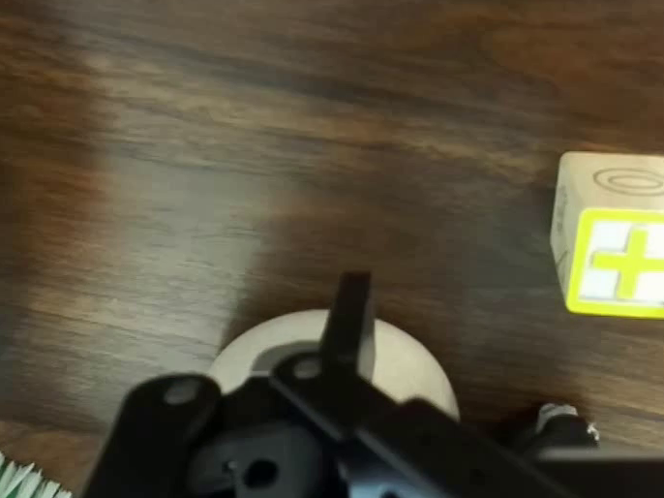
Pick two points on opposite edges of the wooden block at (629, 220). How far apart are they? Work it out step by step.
Real span ≈ 4.1 cm
Endpoints: (622, 316), (634, 155)
Span in pixels = √((634 − 622)² + (316 − 155)²) = 161 px
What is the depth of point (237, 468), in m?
0.112
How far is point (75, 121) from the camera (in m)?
0.180
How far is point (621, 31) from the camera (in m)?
0.169
